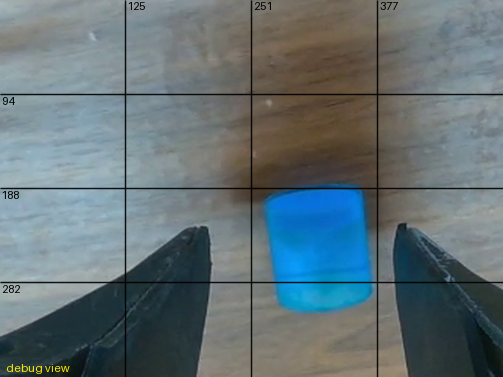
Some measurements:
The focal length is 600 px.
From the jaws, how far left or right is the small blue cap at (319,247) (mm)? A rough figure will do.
Right: 5 millimeters.

